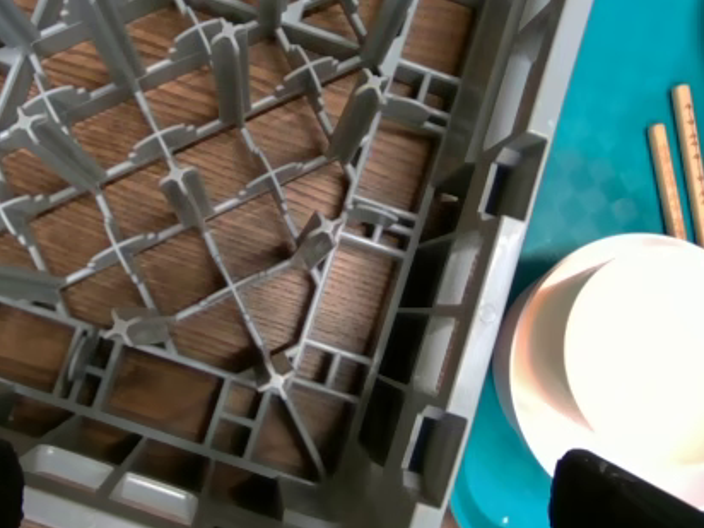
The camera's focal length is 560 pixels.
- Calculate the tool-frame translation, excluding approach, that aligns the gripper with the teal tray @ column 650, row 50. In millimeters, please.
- right 192 millimeters, up 51 millimeters
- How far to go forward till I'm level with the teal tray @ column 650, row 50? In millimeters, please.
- 243 millimeters
